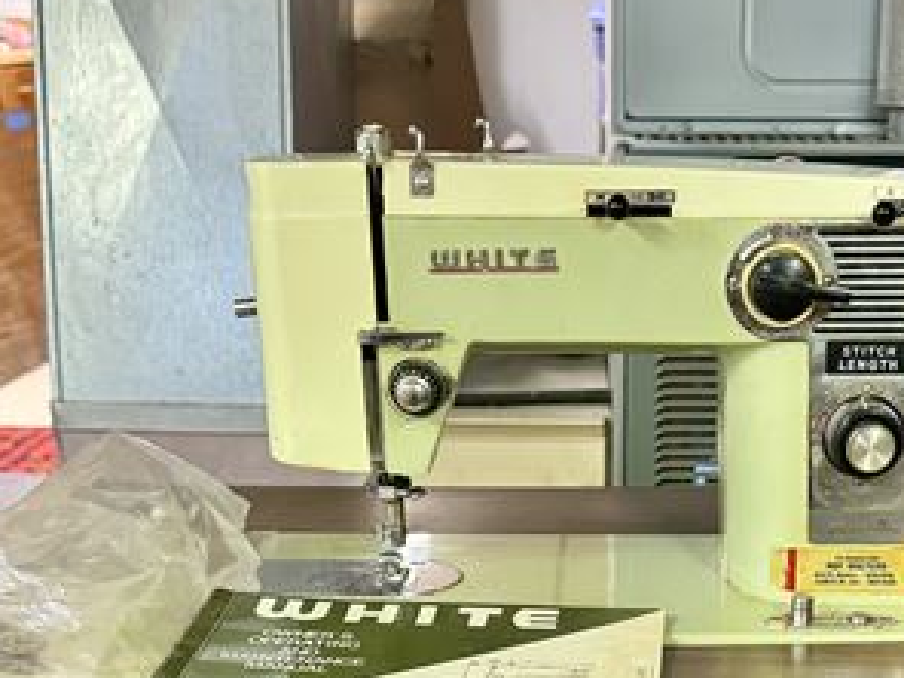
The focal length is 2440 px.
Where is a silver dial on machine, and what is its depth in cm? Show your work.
Pixel: (865, 438)
Opposite edges: (829, 462), (902, 416)
Apparent size = sqrt((902 - 829)^2 + (462 - 416)^2) = 86 px
Physical size ≈ 4.0 cm
Depth = focal length * physical size / apparent size = 2440 * 4.0 / 86 = 113.5 cm
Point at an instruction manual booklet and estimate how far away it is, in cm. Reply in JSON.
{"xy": [404, 670], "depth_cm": 107.7}
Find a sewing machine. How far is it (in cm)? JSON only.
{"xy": [682, 267], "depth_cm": 110.9}
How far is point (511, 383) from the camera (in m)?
1.765
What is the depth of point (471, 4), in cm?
220.5
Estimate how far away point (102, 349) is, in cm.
182.5
